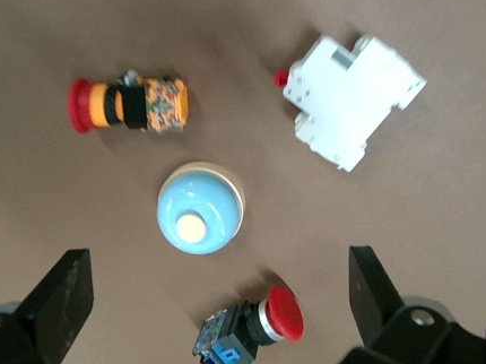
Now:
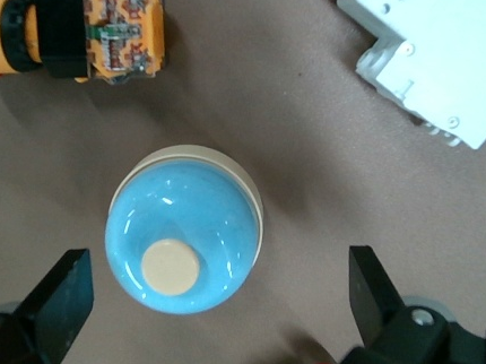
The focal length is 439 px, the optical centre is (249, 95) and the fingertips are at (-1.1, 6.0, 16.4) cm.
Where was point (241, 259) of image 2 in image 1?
[229, 225]
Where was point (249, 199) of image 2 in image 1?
[234, 193]
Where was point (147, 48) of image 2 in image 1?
[178, 115]
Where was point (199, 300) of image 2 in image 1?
[206, 246]
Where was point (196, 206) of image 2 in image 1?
[205, 197]
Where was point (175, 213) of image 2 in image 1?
[194, 200]
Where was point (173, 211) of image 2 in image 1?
[193, 200]
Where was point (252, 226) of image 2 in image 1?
[236, 208]
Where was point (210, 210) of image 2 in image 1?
[213, 199]
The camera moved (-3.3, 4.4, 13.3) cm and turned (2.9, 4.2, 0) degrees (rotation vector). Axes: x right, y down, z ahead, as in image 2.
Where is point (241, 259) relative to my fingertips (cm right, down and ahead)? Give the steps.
In image 1: (229, 225)
Lens distortion: small
Without the rotation = (229, 225) rotated by (-2.9, -4.2, 0) degrees = (196, 250)
Disparity in x = 196 - 241 = -45 px
Pixels from centre = 196 - 249 = -53 px
Depth = (focal length · move right - pixels from centre · move ahead) / disparity = (439 · (-3.3) - (-53) · 13.3) / (-45) = (-1448.7 - (-704.9)) / (-45) = -743.8 / (-45) = 16.5 cm
Right of the camera = (x - centre x) · depth / focal length = (241 - 249) · 16.5 / 439 = -0.3 cm
Down from the camera = (y - centre y) · depth / focal length = (259 - 95) · 16.5 / 439 = 6.2 cm
Offset = (right, down, depth) - fingertips = (-0.3, 6.2, 16.5) - (-1.1, 6.0, 16.4) = (0.8, 0.2, 0.1) cm
Between the fingers? yes
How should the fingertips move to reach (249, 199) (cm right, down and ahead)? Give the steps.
In image 1: (234, 193)
Lens distortion: small
Without the rotation = (234, 193) rotated by (-2.9, -4.2, 0) degrees = (201, 217)
Disparity in x = 201 - 249 = -48 px
Pixels from centre = 201 - 249 = -48 px
Depth = (focal length · move right - pixels from centre · move ahead) / disparity = (439 · (-3.3) - (-48) · 13.3) / (-48) = (-1448.7 - (-638.4)) / (-48) = -810.3 / (-48) = 16.9 cm
Right of the camera = (x - centre x) · depth / focal length = (249 - 249) · 16.9 / 439 = 0.0 cm
Down from the camera = (y - centre y) · depth / focal length = (199 - 95) · 16.9 / 439 = 4.0 cm
Offset = (right, down, depth) - fingertips = (0.0, 4.0, 16.9) - (-1.1, 6.0, 16.4) = (1.1, -2.0, 0.5) cm
Between the fingers? no
